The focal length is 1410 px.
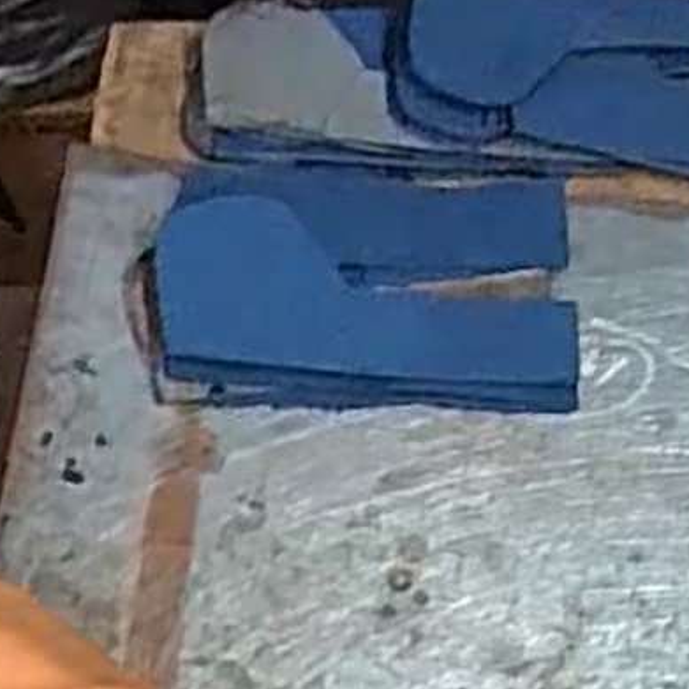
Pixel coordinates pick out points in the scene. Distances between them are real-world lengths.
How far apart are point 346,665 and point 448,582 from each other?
42 millimetres

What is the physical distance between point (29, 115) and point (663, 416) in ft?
3.442

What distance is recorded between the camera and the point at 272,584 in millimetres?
438

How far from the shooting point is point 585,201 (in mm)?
513

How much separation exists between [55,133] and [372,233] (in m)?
0.967

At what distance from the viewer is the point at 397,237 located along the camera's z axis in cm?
49.8

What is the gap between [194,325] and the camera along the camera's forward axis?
18.90 inches

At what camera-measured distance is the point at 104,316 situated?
48.8 cm

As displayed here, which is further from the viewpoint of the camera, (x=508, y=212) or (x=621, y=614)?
(x=508, y=212)

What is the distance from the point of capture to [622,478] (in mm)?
454

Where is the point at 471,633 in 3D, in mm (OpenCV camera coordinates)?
(39, 89, 427)

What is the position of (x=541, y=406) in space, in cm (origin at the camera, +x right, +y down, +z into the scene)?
(6.6, 2.0, 46.7)

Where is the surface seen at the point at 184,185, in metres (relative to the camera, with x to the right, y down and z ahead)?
(-0.056, -0.055, 0.508)

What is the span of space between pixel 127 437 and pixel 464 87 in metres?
0.173

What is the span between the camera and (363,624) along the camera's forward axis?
0.428 meters

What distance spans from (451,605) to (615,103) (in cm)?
19.7

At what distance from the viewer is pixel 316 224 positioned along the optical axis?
19.81 inches

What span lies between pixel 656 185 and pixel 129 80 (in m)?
0.204

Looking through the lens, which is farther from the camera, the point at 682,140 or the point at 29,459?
the point at 682,140

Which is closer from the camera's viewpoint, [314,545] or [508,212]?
[314,545]

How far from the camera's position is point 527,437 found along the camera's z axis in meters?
0.464
